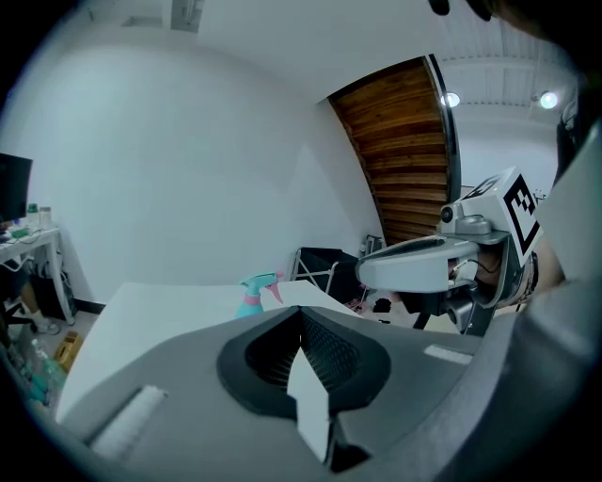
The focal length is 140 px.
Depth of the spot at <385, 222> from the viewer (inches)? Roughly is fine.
110

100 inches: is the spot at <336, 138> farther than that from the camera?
Nope

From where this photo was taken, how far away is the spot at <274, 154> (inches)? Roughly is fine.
47

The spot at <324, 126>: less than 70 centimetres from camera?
Nope

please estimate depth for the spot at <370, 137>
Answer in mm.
1586

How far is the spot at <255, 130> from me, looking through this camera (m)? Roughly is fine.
1.02

